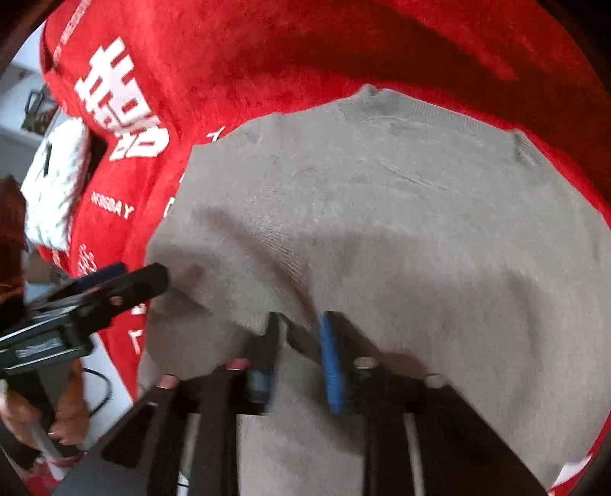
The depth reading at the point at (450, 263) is 10.6 cm.
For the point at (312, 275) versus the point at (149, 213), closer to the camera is the point at (312, 275).
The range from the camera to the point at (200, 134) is 26.0 cm.
